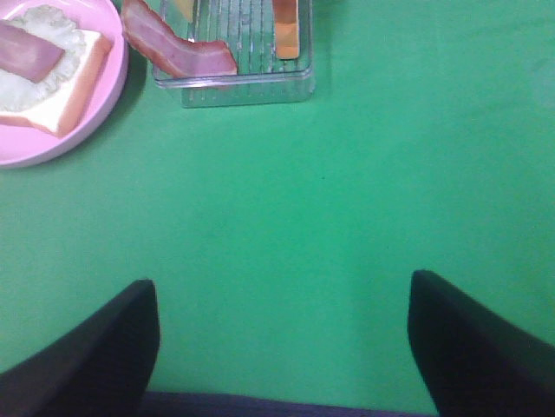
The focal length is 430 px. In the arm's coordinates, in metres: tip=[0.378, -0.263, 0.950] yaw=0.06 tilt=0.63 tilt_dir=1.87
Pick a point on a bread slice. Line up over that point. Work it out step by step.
Bread slice: at (56, 115)
Where the gripper would land: (318, 302)
Gap right in the image: about -0.228 m
Gap up in the image: about 0.162 m
Image right, in the arm's axes = (cos(yaw), sin(yaw)) = (cos(0.06), sin(0.06)) = (0.998, 0.060)
Image up, in the arm's axes = (-sin(yaw), cos(yaw)) = (-0.060, 0.998)
Move = gap right * image right + gap up * image up = -0.228 * (0.998, 0.060) + 0.162 * (-0.060, 0.998) = (-0.237, 0.148) m
Goal = tip + move = (0.378, -0.263) + (-0.237, 0.148) = (0.141, -0.115) m
Distance to move = sqrt((-0.237)^2 + 0.148^2) = 0.279 m
Lined up already (within 0.02 m)? 0.279 >= 0.02, so no
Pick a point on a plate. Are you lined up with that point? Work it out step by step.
Plate: at (26, 147)
Where the gripper would land: (318, 302)
Gap right in the image: about -0.263 m
Gap up in the image: about 0.138 m
Image right, in the arm's axes = (cos(yaw), sin(yaw)) = (cos(0.06), sin(0.06)) = (0.998, 0.060)
Image up, in the arm's axes = (-sin(yaw), cos(yaw)) = (-0.060, 0.998)
Move = gap right * image right + gap up * image up = -0.263 * (0.998, 0.060) + 0.138 * (-0.060, 0.998) = (-0.271, 0.122) m
Goal = tip + move = (0.378, -0.263) + (-0.271, 0.122) = (0.107, -0.141) m
Distance to move = sqrt((-0.271)^2 + 0.122^2) = 0.297 m
Lined up (within 0.02 m)? 0.297 >= 0.02, so no
